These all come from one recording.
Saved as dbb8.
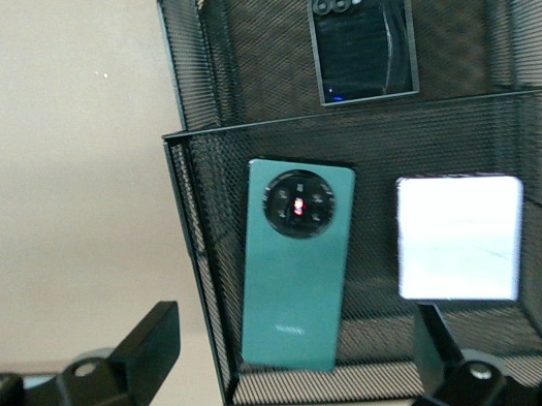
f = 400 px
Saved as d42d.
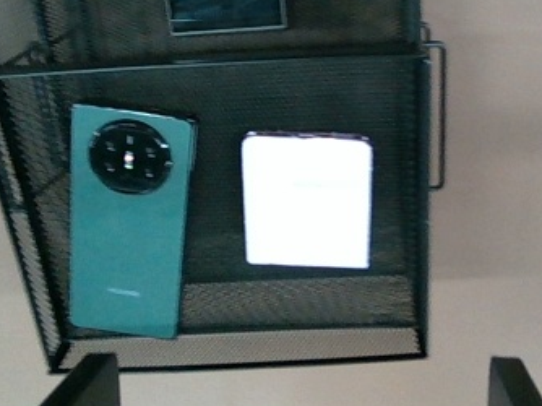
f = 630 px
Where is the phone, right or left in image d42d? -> left
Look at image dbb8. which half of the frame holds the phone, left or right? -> right
